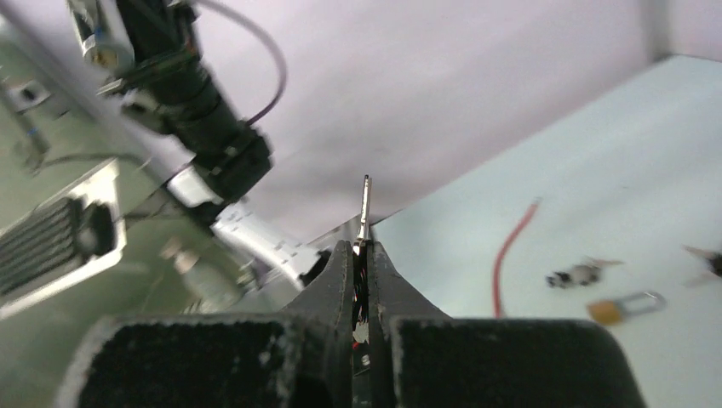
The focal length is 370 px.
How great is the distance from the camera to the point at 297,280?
550 millimetres

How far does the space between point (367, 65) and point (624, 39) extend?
54.1 centimetres

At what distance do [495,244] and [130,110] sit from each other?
1.774 ft

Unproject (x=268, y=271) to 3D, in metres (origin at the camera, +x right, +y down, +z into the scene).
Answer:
(-0.238, 0.166, 0.916)

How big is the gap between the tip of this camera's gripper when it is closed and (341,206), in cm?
73.4

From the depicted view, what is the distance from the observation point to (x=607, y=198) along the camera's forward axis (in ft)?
1.824

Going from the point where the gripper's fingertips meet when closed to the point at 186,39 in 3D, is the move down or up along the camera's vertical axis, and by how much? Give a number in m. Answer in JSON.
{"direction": "up", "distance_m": 0.142}

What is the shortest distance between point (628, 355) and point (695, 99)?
1.600ft

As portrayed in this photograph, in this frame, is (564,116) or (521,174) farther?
(564,116)

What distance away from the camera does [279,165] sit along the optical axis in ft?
2.645

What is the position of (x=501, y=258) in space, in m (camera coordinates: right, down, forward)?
(0.217, 0.085, 0.579)

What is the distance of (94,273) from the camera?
0.639m

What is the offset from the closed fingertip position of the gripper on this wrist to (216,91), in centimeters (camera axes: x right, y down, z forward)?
(-13.9, -12.6, 19.7)

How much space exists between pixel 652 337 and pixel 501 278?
0.192 m

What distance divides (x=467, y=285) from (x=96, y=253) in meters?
0.634

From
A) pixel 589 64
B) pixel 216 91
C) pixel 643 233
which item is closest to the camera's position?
pixel 216 91

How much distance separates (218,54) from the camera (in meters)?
0.679

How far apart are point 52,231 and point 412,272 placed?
2.275ft

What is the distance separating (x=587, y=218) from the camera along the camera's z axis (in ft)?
1.804

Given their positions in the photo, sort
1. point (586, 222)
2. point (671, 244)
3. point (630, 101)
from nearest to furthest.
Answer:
point (671, 244) → point (586, 222) → point (630, 101)

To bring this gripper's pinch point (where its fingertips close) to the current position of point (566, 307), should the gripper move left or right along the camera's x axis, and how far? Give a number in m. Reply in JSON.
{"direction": "right", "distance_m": 0.261}

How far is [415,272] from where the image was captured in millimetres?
651

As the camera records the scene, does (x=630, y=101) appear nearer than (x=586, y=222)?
No

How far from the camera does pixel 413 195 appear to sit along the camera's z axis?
888mm

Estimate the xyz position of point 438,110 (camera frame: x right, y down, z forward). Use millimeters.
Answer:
(161, -203, 785)

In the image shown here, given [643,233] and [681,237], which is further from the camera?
[643,233]

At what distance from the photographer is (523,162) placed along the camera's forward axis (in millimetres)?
720
